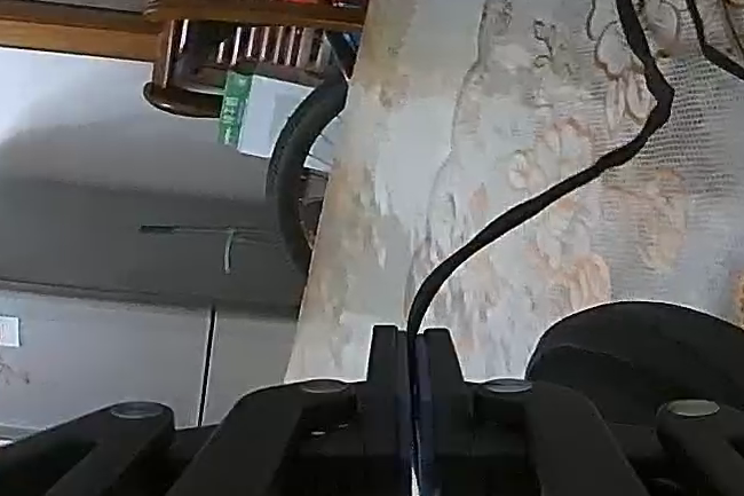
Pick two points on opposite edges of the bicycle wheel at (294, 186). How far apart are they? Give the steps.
True span ≈ 34.0 cm
Opposite edges: (283, 241), (317, 85)
Apparent span = √((317 - 283)² + (241 - 85)²) = 160 px
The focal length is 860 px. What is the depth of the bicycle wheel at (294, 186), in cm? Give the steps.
Depth = focal length × true span / apparent span = 860 × 34.0 / 160 = 182.8 cm
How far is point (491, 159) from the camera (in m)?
0.448
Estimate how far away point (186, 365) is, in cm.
213.8
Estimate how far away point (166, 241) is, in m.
2.254
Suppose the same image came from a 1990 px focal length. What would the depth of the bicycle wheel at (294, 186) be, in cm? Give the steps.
Depth = focal length × true span / apparent span = 1990 × 34.0 / 160 = 422.9 cm
